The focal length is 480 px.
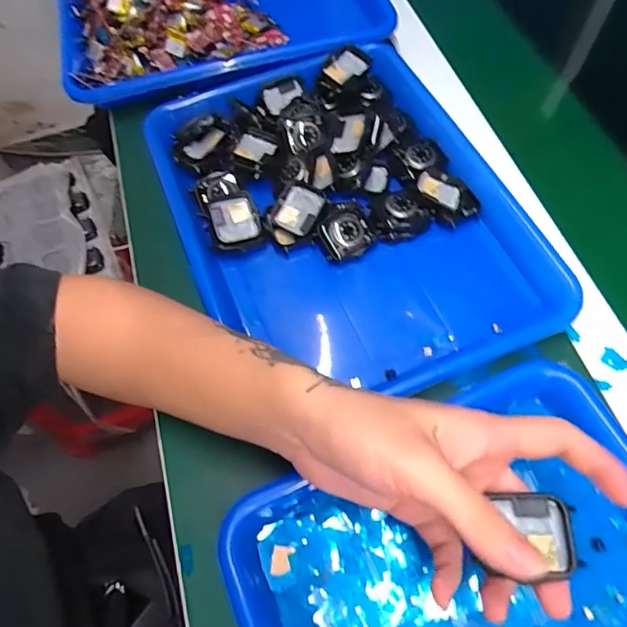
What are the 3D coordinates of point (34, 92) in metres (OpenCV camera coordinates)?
(-0.724, -0.574, 1.258)

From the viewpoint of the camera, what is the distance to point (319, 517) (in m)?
0.299

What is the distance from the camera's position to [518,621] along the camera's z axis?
0.273 metres

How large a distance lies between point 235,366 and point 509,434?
0.144m

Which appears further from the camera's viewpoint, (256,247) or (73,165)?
(73,165)

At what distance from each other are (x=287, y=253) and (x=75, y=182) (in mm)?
612

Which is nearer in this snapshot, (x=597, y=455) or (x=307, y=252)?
(x=597, y=455)

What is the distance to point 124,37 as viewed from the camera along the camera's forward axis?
1.594 feet

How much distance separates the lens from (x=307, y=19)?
77.2 centimetres

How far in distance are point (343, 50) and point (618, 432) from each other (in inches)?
15.34

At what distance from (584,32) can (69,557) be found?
1041 mm

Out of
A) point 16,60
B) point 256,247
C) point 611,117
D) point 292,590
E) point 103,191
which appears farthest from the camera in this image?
point 16,60

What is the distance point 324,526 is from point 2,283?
258 millimetres

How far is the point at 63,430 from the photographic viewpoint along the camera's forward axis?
0.926 meters

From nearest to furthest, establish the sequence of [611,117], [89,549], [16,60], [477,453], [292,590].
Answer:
[477,453] → [292,590] → [89,549] → [611,117] → [16,60]

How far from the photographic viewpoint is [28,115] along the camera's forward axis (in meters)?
1.307

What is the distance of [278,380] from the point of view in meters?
0.253

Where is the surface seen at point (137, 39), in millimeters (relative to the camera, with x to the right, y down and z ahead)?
(-177, -275, 487)

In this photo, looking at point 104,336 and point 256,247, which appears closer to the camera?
point 104,336

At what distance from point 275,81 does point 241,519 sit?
1.248 ft

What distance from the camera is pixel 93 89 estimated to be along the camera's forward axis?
459mm

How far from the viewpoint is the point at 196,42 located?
48.6cm

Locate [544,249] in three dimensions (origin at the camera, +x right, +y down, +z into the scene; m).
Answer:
(0.171, -0.048, 0.360)
